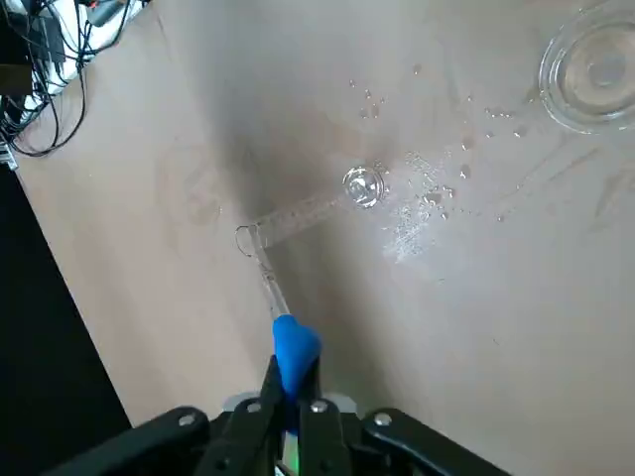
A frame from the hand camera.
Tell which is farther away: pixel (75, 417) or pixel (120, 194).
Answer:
Pixel (75, 417).
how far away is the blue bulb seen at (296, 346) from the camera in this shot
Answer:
About 5 inches.
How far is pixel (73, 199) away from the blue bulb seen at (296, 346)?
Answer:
About 43 inches.
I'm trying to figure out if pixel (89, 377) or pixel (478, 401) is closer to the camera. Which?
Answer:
Pixel (478, 401).
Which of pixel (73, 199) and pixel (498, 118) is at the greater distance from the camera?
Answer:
Pixel (73, 199).
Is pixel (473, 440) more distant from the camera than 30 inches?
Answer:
No.
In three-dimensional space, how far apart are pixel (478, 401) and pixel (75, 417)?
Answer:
About 48 inches.
